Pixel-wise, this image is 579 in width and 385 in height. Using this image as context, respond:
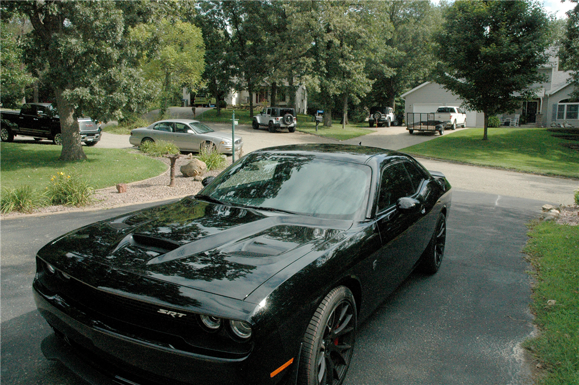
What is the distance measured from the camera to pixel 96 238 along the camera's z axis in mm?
3039

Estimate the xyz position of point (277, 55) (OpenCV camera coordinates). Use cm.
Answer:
(-90, -1046, 3266)

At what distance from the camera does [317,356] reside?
254 cm

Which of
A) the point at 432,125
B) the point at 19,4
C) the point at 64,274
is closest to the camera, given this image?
the point at 64,274

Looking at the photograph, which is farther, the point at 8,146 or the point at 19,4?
the point at 8,146

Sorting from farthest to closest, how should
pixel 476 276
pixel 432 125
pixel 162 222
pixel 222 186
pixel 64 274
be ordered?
1. pixel 432 125
2. pixel 476 276
3. pixel 222 186
4. pixel 162 222
5. pixel 64 274

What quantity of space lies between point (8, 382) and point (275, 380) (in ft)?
6.31

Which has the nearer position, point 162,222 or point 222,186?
point 162,222

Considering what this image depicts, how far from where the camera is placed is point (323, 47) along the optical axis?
32750mm

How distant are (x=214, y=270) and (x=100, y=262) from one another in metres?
0.74

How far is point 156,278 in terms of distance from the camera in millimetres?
2391

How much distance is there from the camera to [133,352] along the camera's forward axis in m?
2.26

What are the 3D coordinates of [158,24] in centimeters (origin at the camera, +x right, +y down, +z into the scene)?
(-441, -566, 1441)

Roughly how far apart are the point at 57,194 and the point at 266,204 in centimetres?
703

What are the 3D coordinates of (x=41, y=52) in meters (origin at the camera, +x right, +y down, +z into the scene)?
(-7.25, -4.10, 12.55)

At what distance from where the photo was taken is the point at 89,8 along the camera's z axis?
39.1 feet

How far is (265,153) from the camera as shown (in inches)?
175

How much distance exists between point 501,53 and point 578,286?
2047 centimetres

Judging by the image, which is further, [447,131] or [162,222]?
[447,131]

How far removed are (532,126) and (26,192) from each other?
42.2 metres

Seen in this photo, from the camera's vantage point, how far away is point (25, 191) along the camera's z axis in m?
8.52

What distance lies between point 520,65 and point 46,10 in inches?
852

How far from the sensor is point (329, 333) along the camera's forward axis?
275 centimetres
